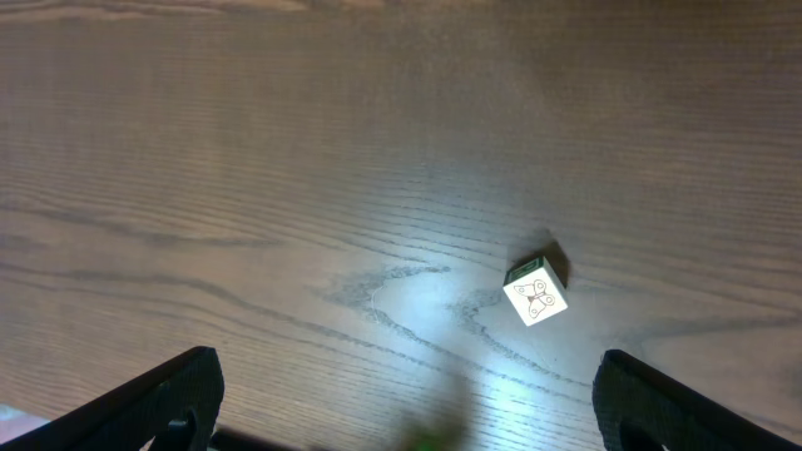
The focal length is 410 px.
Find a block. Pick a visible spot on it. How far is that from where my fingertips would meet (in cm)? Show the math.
Where the fingertips would meet: at (400, 370), depth: about 9.5 cm
Block: at (533, 286), depth: about 25.7 cm
Ahead = object depth - fingertip depth = 25.7 - 9.5 = 16.2 cm
Right of the fingertips: about 8.2 cm
Down from the fingertips: about 0.4 cm
Total distance = sqrt(ahead^2 + right^2 + down^2) = sqrt(16.2^2 + 8.2^2 + 0.4^2) = 18.2 cm
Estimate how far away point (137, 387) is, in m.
0.071
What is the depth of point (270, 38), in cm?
31.3
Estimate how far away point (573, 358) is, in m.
0.288
